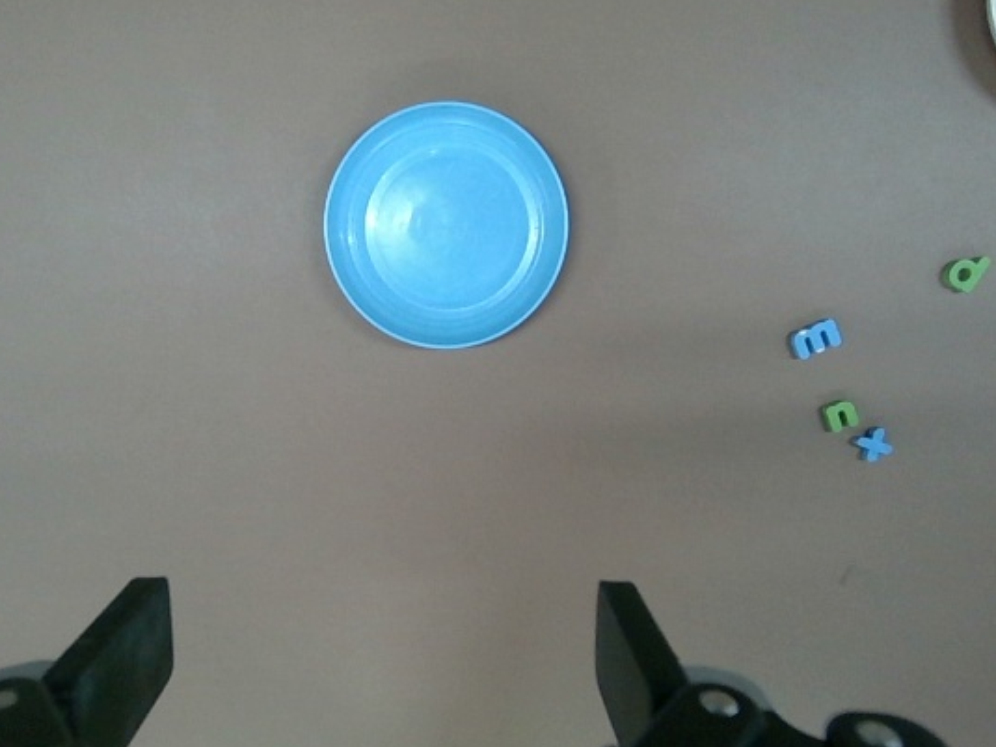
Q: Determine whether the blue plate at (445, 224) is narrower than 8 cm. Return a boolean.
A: false
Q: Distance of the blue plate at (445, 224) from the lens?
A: roughly 60.9 cm
